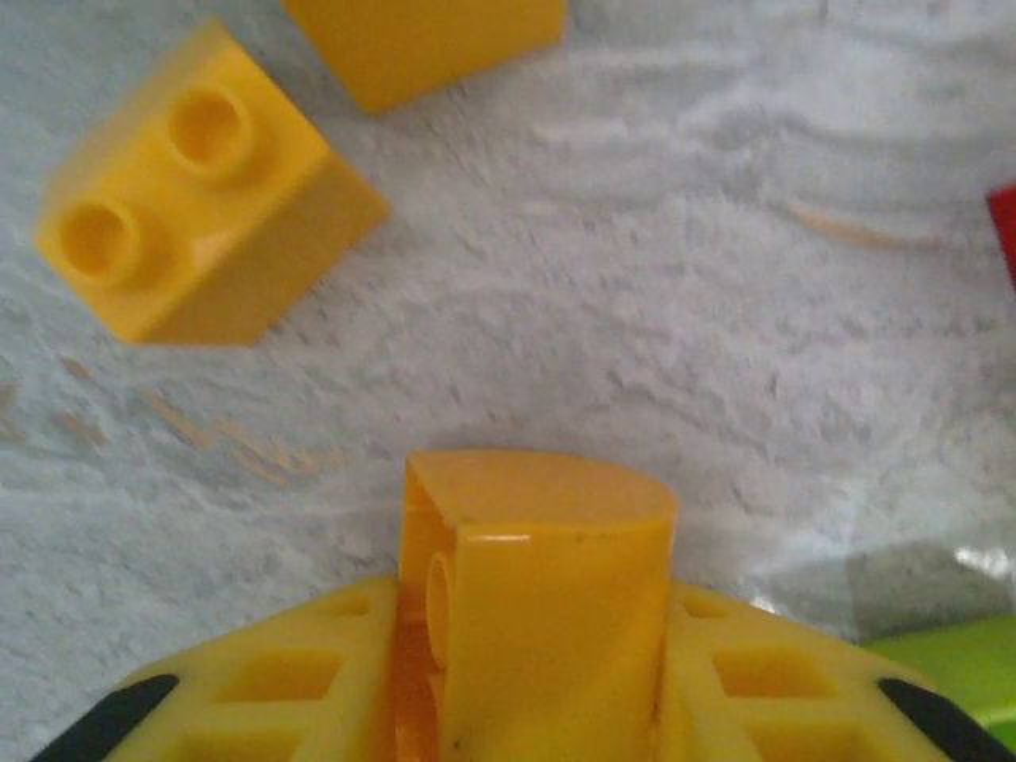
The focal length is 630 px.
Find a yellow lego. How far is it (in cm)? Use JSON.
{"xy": [202, 207], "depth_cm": 6.6}
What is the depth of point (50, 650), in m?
0.10
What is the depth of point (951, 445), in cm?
9.2
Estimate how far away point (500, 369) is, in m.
0.10
